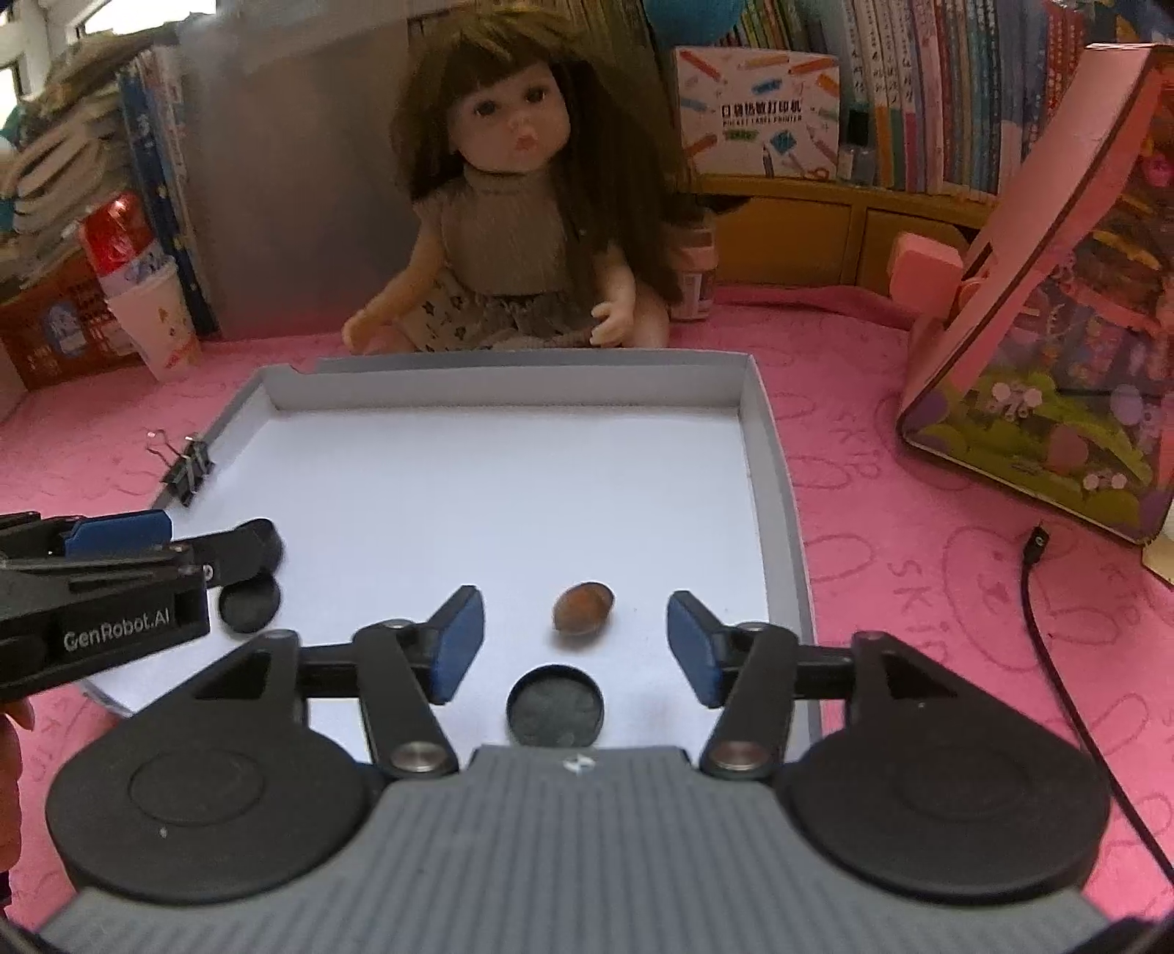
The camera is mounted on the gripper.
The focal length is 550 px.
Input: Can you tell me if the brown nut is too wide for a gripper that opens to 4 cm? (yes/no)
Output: No
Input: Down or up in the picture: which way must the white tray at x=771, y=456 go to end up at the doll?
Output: Up
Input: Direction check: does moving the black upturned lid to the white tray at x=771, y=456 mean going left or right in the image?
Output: Right
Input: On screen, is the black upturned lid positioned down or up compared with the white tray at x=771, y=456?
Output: Down
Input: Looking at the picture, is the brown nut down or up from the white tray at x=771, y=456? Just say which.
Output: Down
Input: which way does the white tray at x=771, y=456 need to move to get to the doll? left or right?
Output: Left
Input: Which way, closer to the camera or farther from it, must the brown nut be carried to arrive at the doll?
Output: Farther
